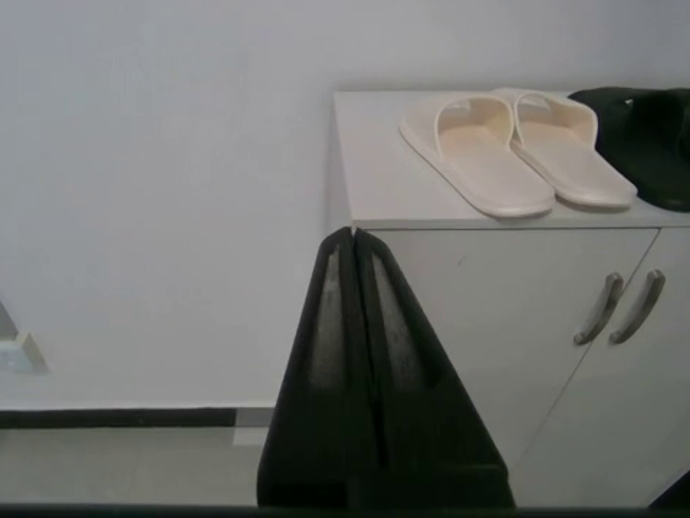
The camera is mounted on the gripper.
Question: What depth would a depth sensor at the camera report for point (39, 174)? A rough figure will do.
Answer: 58 cm.

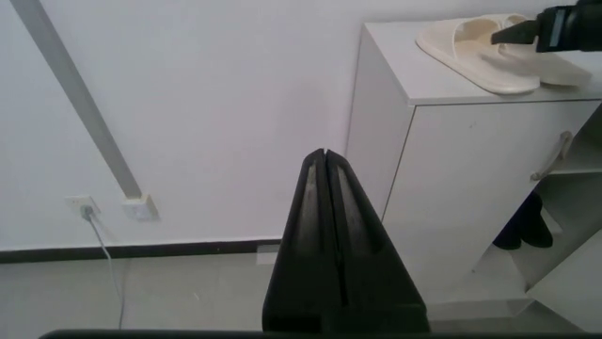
Question: What depth would a depth sensor at the camera report for point (115, 290)? A rough figure will do.
Answer: 91 cm.

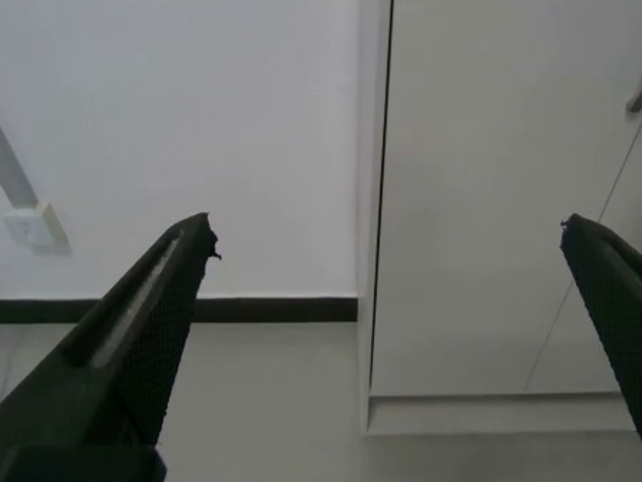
Question: What depth would a depth sensor at the camera report for point (396, 451)? A rough figure will do.
Answer: 76 cm.

